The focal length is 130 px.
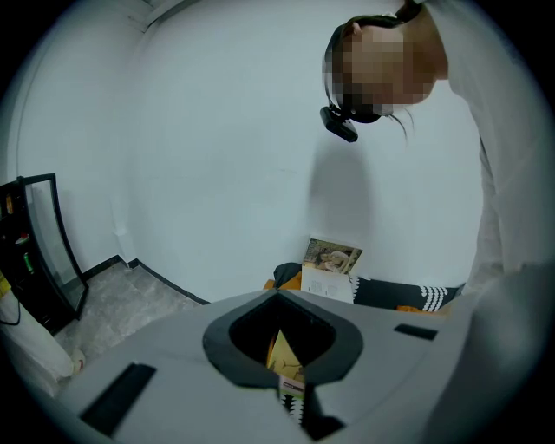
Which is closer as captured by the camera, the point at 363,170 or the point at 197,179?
the point at 363,170

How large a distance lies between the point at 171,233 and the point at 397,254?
119.9cm

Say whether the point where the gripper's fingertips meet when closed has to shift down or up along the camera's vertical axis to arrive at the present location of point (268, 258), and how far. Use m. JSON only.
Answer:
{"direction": "down", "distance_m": 0.101}

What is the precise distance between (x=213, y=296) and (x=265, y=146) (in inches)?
36.14

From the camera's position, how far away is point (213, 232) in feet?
1.947

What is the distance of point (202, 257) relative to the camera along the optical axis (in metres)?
0.671

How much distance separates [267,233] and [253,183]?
0.209 m

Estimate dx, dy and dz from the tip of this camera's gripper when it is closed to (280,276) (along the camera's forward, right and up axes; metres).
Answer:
(0.422, 0.007, -0.165)

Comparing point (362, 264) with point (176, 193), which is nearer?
point (362, 264)

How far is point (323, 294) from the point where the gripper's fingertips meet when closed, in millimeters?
391

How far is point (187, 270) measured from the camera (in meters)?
0.746

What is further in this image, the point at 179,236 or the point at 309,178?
the point at 179,236

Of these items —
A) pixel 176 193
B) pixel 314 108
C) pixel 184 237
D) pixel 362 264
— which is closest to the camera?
pixel 314 108

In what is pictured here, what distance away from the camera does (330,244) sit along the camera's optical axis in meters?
0.464

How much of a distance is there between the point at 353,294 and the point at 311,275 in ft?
0.685

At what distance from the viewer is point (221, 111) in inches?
16.11

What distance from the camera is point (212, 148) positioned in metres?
0.465

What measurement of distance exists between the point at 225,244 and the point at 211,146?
445mm

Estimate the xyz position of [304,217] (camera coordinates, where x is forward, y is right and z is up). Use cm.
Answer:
(48.6, 10.5, 2.8)

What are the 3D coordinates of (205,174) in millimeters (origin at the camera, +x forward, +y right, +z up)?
(505, -307, 216)

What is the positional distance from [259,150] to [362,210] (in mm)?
441

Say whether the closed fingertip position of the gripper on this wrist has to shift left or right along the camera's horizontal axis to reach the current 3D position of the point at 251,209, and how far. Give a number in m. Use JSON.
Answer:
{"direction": "left", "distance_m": 0.109}

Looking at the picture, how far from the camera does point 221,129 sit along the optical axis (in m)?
0.434

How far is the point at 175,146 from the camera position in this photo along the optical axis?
484 millimetres

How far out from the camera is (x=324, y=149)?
0.399m

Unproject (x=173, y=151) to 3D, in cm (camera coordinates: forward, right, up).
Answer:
(49.3, -50.5, 36.0)

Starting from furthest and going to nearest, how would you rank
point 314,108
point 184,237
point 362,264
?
point 184,237
point 362,264
point 314,108
